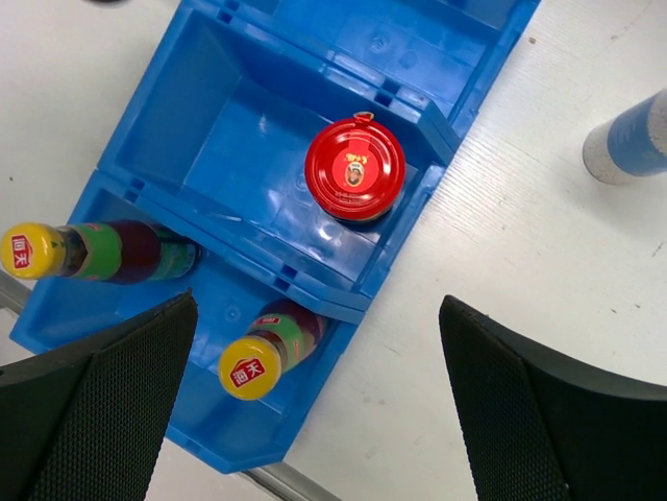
<question>How far ahead along the tool axis is the blue-labelled bottle located at 628,141 from the TCP (centimeters)?</question>
<answer>I'd say 19.1 cm.</answer>
<question>Advance the TCP 8.3 cm along its approach direction: would it remain short of the red-capped bottle located at 355,169?</question>
<answer>yes</answer>
<question>Is the blue-labelled bottle located at 628,141 leftward or rightward of the gripper?</question>
<answer>My answer: right.</answer>
<question>Sideways, where's the red-capped bottle located at 355,169 compared to the fingertips (centimeters)?</question>
<answer>2.0 cm to the right, approximately.</answer>
